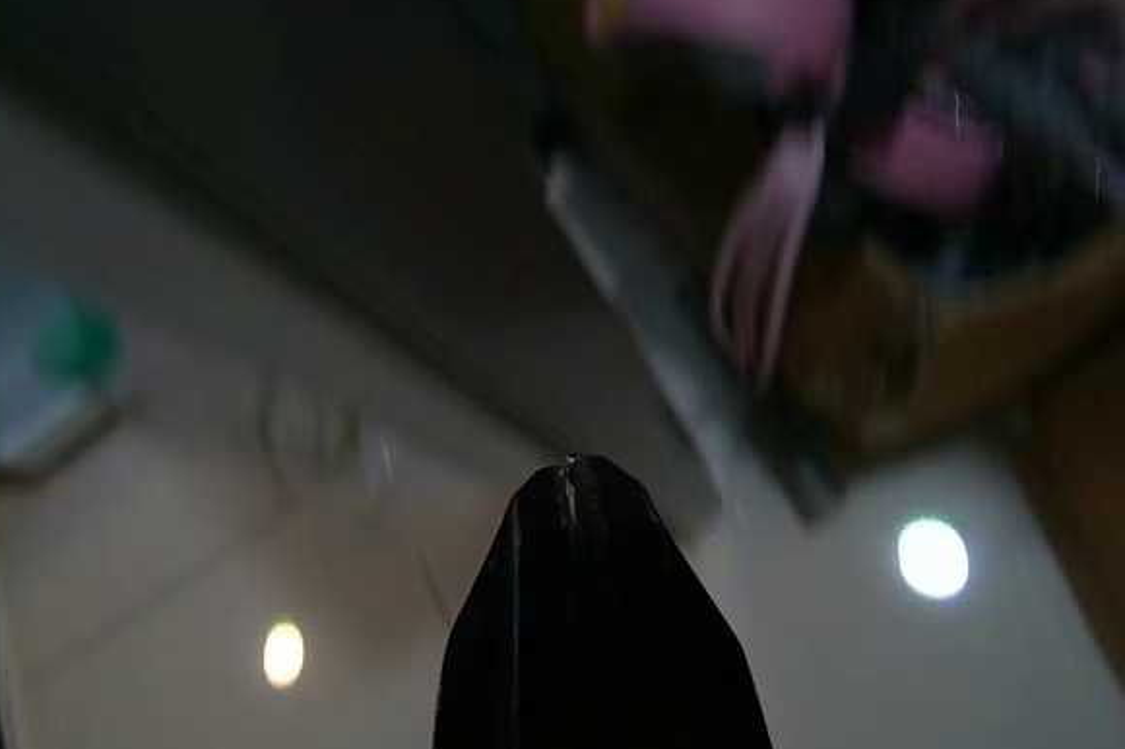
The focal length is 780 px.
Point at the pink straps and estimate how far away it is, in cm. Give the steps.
Location: (757, 262)
Edges: (722, 238), (801, 257)
Size in the image = √((801 − 722)² + (257 − 238)²) = 81 px
True size ≈ 4.6 cm
Depth = focal length × true size / size in the image = 780 × 4.6 / 81 = 44.3 cm
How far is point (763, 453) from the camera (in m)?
0.740
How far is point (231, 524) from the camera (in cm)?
93.7
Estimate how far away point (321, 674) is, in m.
0.832
